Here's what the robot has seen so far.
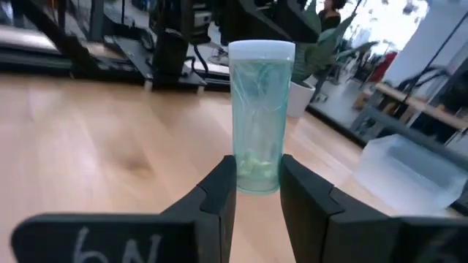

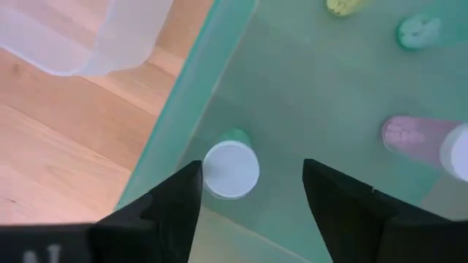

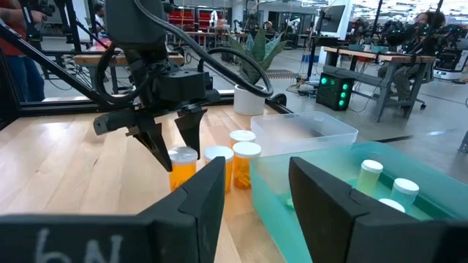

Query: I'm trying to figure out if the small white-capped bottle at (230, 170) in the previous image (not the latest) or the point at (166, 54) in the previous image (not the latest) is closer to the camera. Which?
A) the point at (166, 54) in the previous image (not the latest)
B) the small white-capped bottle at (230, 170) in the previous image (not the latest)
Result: B)
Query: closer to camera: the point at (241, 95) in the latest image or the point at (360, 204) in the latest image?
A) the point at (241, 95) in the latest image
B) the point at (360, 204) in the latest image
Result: B)
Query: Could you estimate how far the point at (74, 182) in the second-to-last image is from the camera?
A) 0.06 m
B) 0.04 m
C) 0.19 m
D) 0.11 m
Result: C)
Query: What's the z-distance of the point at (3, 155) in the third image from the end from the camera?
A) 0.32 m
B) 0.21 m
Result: B)
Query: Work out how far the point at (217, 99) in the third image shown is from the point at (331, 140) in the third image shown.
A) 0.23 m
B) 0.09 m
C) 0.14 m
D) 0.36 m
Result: A)
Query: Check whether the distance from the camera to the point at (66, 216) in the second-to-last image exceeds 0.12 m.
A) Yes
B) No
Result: A)
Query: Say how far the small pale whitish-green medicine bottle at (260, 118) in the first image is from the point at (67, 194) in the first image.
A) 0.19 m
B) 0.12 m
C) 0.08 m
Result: A)
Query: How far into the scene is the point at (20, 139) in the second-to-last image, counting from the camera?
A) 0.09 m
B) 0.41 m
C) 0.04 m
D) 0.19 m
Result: D)
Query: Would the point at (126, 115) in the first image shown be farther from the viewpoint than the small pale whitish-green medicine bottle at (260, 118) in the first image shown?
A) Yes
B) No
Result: A)
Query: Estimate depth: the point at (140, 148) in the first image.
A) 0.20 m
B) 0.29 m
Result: B)
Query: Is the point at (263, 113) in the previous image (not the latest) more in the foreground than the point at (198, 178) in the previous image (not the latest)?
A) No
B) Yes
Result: A)
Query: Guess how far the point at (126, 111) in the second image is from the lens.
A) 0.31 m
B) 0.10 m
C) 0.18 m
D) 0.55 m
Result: C)
